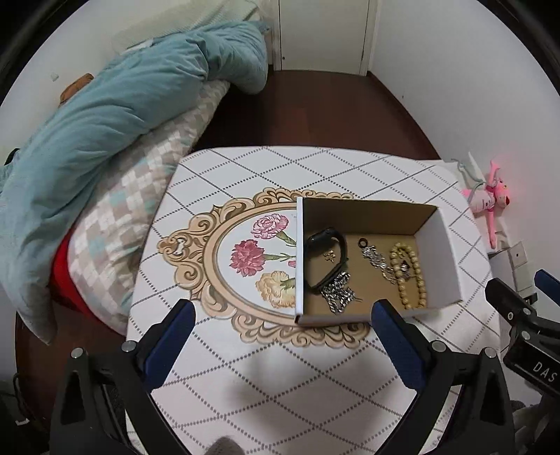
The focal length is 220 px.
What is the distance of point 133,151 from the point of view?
0.342 m

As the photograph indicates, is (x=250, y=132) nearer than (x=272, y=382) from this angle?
No

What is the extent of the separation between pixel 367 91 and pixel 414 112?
0.582m

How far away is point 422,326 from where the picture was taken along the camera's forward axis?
21.4 cm

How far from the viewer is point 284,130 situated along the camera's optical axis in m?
1.101

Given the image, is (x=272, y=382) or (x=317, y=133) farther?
(x=317, y=133)

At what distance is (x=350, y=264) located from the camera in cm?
25.6

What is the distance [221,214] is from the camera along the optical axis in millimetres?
297

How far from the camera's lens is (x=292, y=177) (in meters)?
0.327

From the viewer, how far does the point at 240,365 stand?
20.5 centimetres

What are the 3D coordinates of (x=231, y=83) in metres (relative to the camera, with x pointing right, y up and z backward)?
(-0.229, 0.695, -0.767)

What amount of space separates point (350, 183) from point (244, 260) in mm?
201

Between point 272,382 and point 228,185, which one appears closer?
point 272,382

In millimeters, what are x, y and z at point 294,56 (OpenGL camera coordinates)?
(120, 1733, -1507)

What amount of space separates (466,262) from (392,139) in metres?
1.116

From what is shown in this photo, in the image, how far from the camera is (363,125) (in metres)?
1.142

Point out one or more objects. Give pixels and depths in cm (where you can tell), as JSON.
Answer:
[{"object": "worktop", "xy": [245, 385], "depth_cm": 19.4}, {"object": "open cardboard box", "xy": [444, 255], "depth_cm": 19.9}, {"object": "bead bracelet", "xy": [414, 273]}, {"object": "silver chain", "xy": [337, 294]}, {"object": "black watch", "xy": [320, 238], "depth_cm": 24.0}]

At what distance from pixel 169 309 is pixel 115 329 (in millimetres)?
177
